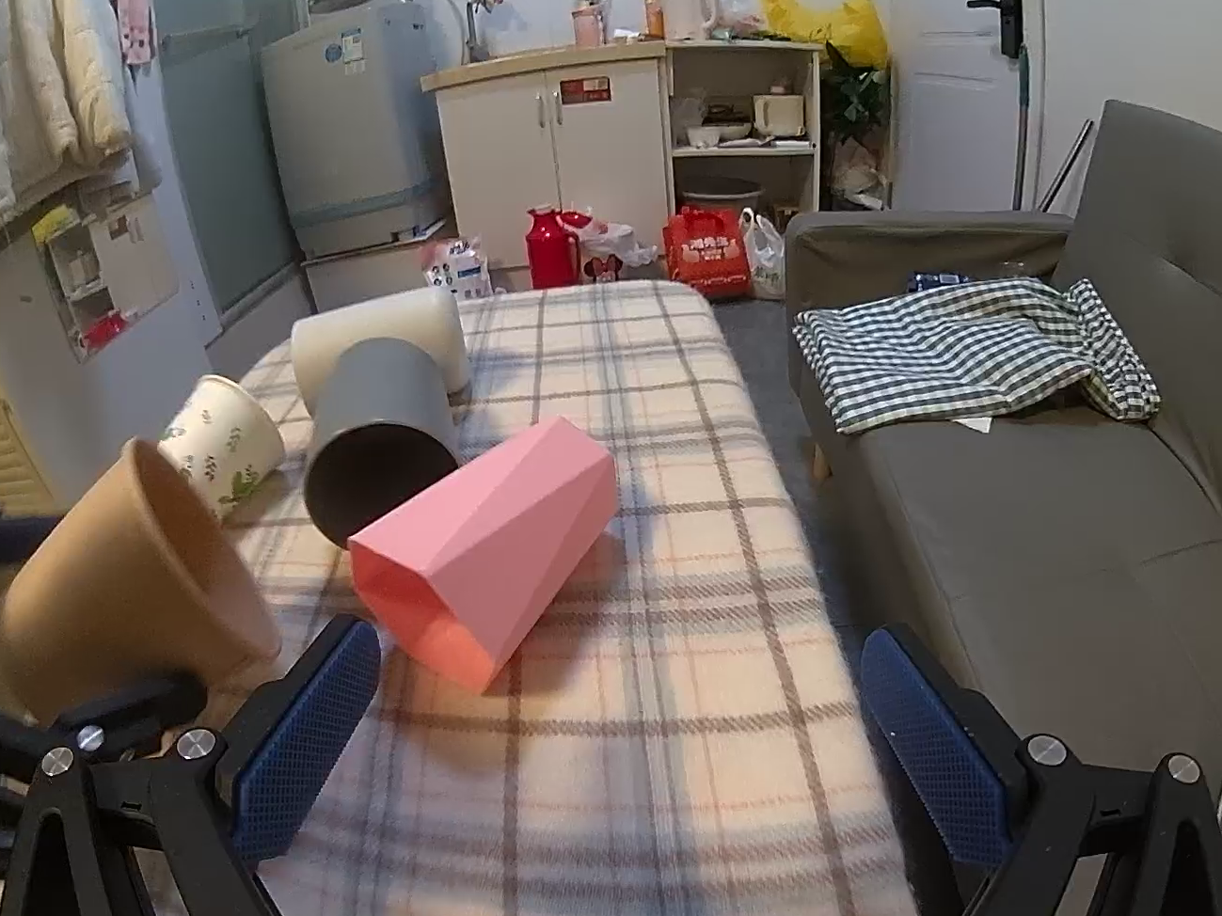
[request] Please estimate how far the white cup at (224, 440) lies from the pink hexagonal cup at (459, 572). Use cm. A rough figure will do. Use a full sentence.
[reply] Between the white cup at (224, 440) and the pink hexagonal cup at (459, 572), the distance is 19 cm.
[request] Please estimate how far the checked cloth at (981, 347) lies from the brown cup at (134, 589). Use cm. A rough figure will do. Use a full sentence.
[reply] Between the checked cloth at (981, 347) and the brown cup at (134, 589), the distance is 85 cm.
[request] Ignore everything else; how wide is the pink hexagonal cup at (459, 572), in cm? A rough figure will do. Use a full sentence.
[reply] In reality, the pink hexagonal cup at (459, 572) is 6 cm wide.
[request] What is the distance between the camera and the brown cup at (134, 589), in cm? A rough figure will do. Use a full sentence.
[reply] From the lens, the brown cup at (134, 589) is about 12 cm away.
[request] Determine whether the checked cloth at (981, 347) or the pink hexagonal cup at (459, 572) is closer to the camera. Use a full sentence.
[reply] Looking at the checked cloth at (981, 347) and the pink hexagonal cup at (459, 572), what sits nearer the lens is the pink hexagonal cup.
